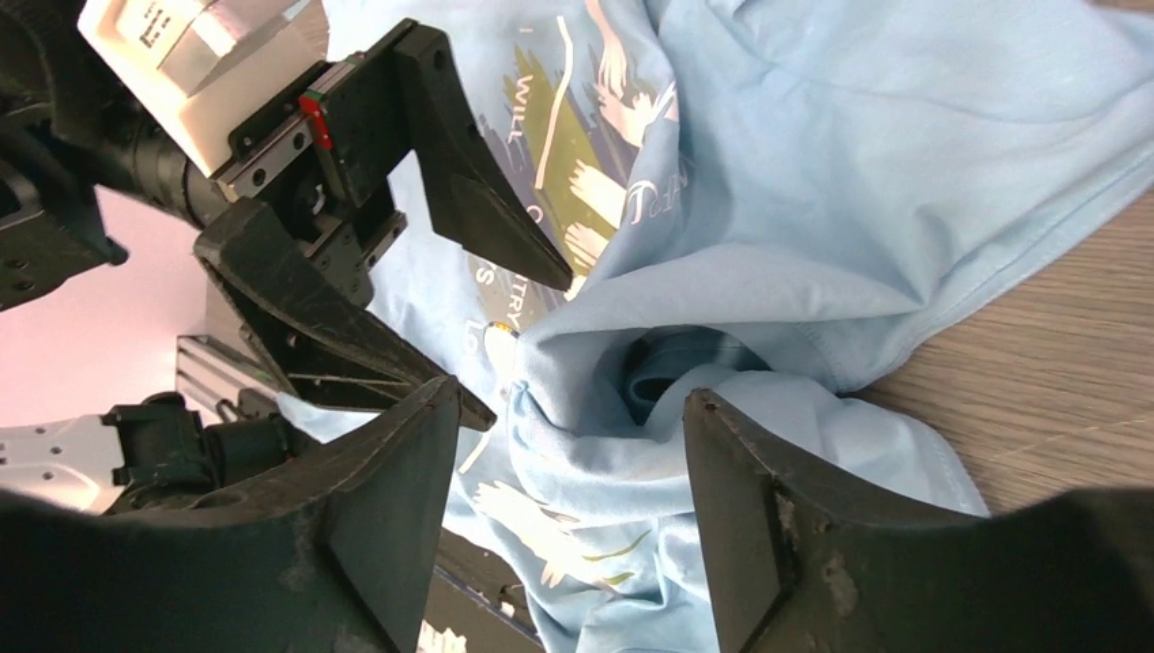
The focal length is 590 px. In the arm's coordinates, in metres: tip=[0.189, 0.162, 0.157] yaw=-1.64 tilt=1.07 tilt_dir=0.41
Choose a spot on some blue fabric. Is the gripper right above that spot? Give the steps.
Blue fabric: at (815, 166)
Where the gripper would land: (744, 375)
Gap right in the image ≈ 0.015 m
Gap up in the image ≈ 0.086 m
Image right, in the arm's axes = (cos(yaw), sin(yaw)) = (cos(-1.64), sin(-1.64)) = (-0.069, -0.998)
Image up, in the arm's axes = (-sin(yaw), cos(yaw)) = (0.998, -0.069)
Move = gap right × image right + gap up × image up = 0.015 × (-0.069, -0.998) + 0.086 × (0.998, -0.069) = (0.085, -0.021) m
New position = tip + move = (0.189, 0.162) + (0.085, -0.021) = (0.274, 0.141) m
Distance to move = √(0.085² + (-0.021)²) = 0.088 m
Lined up (within 0.02 m)? 0.088 ≥ 0.02, so no
